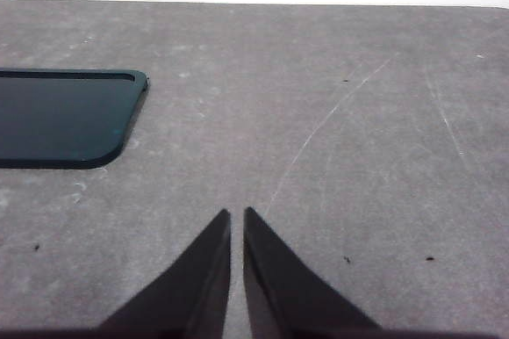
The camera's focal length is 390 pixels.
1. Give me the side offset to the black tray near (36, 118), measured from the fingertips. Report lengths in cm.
Left: 18.4cm
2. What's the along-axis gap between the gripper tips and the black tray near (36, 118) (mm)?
241mm
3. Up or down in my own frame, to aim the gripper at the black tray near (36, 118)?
Down
